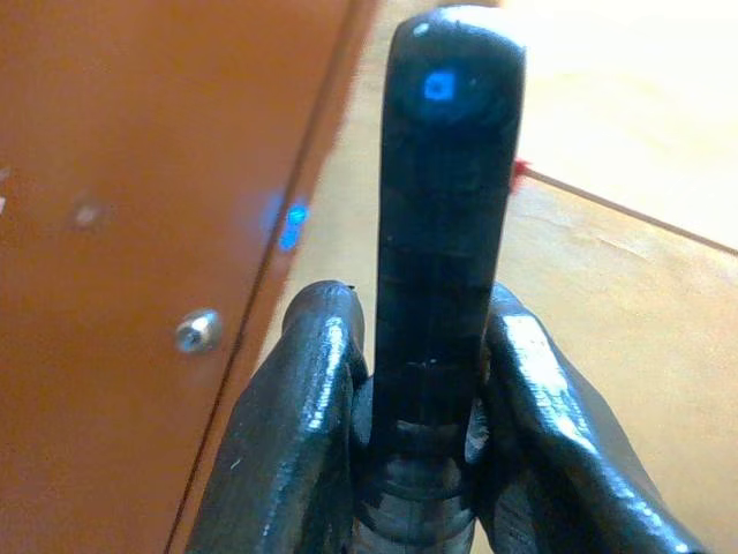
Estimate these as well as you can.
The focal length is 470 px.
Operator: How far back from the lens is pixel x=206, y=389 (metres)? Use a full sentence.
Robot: Pixel x=206, y=389 is at a depth of 0.669 metres.
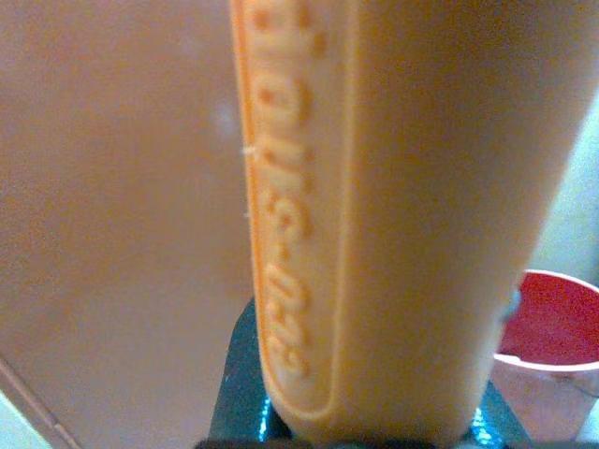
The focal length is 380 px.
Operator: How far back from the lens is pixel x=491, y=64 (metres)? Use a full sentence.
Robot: Pixel x=491, y=64 is at a depth of 0.040 metres.
